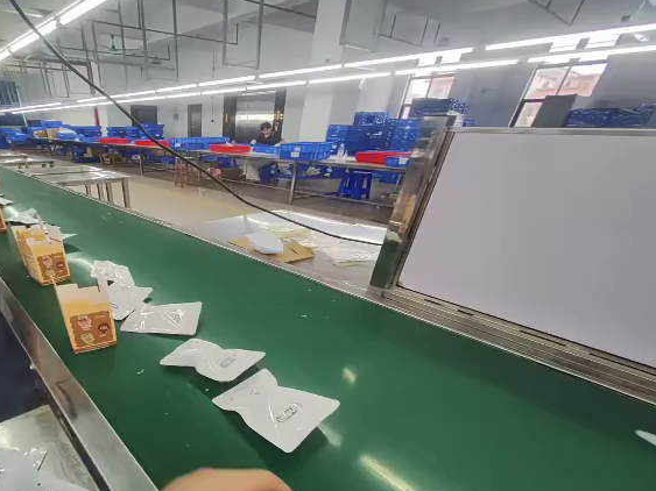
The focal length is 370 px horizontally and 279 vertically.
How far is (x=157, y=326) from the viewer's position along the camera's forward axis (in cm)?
60.7

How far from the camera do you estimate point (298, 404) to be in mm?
465

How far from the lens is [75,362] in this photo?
0.489 meters

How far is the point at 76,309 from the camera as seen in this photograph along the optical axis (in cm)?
48.2

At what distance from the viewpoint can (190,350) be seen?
535mm

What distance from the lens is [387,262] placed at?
0.902 m

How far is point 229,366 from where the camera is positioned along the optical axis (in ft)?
1.684

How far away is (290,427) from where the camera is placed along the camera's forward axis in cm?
42.7

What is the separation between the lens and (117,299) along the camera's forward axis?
674mm
